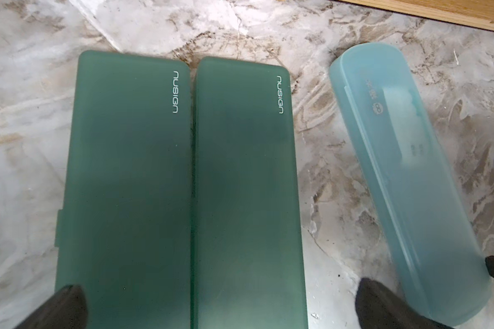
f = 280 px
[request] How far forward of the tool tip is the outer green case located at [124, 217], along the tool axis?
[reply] 0.056 m
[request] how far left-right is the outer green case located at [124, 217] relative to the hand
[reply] Left by 0.053 m
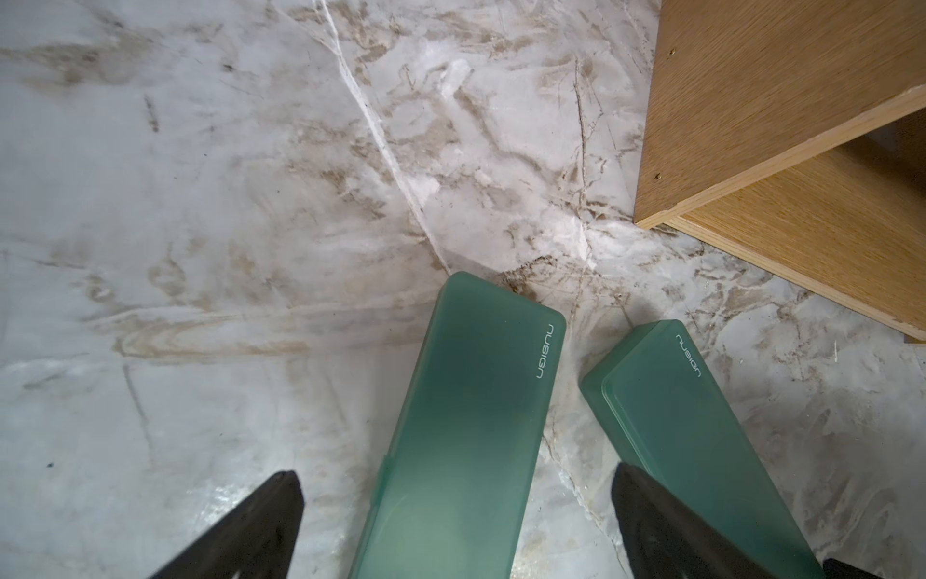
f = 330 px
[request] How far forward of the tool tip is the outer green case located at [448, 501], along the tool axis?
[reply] 0.026 m
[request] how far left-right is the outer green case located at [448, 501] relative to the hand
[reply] Left by 0.004 m
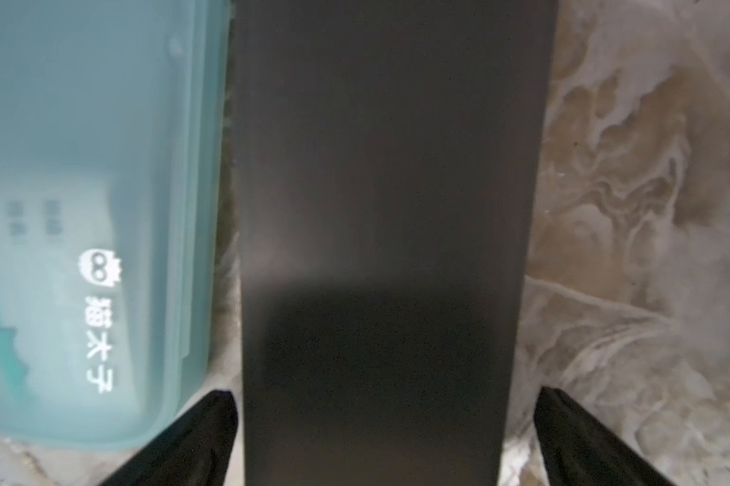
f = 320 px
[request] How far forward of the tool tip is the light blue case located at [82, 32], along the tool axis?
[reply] 0.024 m
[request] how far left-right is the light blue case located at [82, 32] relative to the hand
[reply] Left by 0.074 m
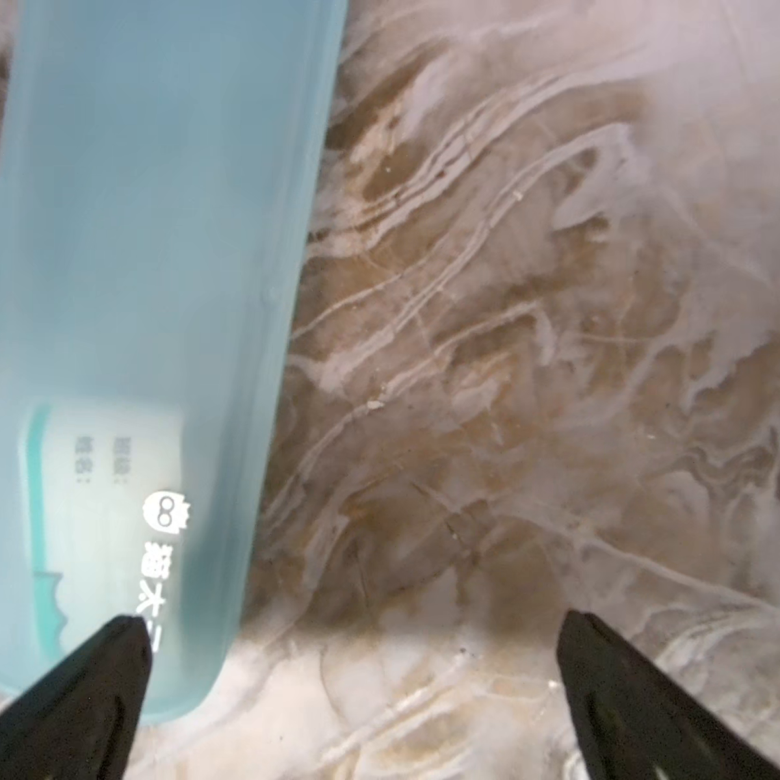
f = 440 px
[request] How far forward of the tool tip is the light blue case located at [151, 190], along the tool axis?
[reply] 0.050 m
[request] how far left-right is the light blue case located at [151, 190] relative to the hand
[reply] Left by 0.050 m
